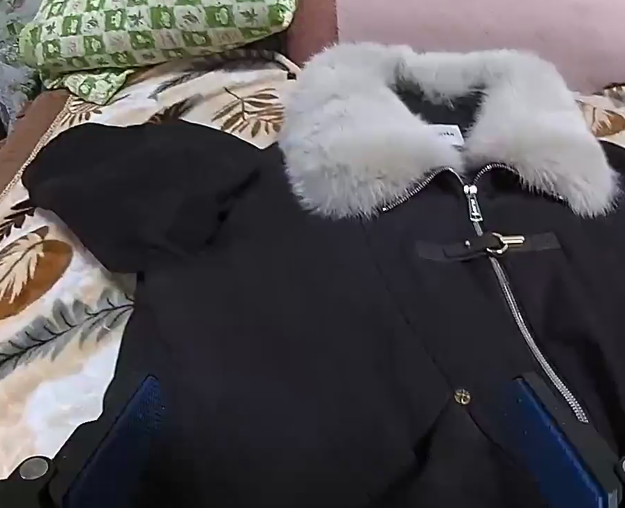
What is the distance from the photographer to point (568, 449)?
72 millimetres

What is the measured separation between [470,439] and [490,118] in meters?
0.323

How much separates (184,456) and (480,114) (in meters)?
0.412

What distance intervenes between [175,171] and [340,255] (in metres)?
0.144

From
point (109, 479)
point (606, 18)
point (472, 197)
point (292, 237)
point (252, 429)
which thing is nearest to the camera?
point (109, 479)

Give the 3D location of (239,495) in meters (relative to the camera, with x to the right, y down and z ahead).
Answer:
(-0.036, 0.114, 0.178)

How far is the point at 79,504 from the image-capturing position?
64mm

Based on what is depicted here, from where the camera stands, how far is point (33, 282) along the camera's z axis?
0.342m

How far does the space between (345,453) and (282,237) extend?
0.186 m

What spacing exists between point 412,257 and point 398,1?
502 mm

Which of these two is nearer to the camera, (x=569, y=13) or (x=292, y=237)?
(x=292, y=237)

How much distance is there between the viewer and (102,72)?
0.648 meters

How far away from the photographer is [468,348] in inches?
9.69

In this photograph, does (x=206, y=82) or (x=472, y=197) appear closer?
(x=472, y=197)

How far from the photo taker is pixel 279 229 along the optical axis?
34.7cm

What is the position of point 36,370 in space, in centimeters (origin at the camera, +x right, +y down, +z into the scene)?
(-20.8, 8.6, 26.6)

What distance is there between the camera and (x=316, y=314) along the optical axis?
267 millimetres

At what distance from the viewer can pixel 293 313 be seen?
0.870 ft

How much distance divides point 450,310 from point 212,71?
1.873ft

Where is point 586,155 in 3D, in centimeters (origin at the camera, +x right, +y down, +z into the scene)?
(26.7, -9.7, 35.2)

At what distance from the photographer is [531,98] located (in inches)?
15.44

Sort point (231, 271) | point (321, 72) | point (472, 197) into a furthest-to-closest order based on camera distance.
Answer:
point (321, 72), point (472, 197), point (231, 271)
